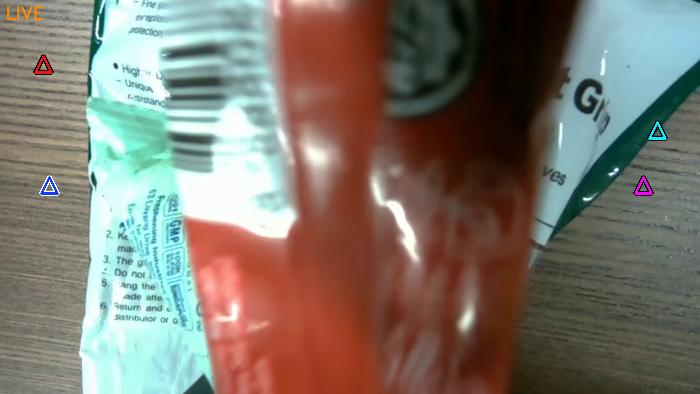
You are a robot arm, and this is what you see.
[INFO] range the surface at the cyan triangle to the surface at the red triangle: 19 cm.
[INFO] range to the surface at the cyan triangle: 10 cm.
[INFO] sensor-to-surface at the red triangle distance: 11 cm.
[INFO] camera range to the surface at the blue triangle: 12 cm.
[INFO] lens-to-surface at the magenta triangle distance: 10 cm.
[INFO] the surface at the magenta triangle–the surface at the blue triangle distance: 19 cm.
